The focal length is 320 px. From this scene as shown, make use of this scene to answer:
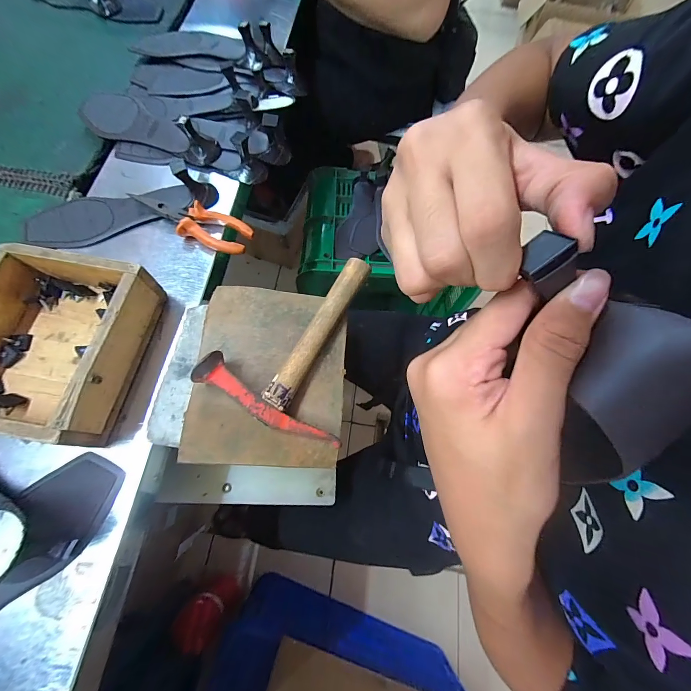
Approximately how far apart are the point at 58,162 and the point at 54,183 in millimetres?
69

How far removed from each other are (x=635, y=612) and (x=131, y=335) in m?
0.431

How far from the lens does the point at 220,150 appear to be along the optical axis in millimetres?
455

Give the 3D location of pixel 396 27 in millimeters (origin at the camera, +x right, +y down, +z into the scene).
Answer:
(81, -502, 497)

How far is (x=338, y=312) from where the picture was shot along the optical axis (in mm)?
337

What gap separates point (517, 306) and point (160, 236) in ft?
1.422

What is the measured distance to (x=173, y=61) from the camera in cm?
52.3

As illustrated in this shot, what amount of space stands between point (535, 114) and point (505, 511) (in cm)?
32.6

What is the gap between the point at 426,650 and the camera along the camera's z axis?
2.776 feet

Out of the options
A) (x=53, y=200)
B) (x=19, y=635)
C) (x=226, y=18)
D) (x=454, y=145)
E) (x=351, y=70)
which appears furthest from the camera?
(x=351, y=70)

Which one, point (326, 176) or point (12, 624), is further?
point (326, 176)

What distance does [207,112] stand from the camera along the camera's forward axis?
472mm

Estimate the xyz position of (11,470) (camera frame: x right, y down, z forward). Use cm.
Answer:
(-31.7, 11.9, 29.9)

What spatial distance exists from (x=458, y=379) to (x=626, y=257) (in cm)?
15.6

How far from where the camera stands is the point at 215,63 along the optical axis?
1.663 feet

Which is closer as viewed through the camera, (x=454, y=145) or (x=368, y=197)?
(x=454, y=145)

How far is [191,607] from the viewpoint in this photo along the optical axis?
79.9 cm

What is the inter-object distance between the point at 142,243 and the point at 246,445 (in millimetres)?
301

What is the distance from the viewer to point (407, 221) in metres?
0.140

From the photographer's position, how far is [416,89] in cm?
73.5

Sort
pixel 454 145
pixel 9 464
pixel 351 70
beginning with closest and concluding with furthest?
pixel 454 145 → pixel 9 464 → pixel 351 70

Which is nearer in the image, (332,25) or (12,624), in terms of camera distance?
(12,624)

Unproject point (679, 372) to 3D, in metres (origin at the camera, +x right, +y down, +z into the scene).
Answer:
(0.117, 0.009, 0.110)
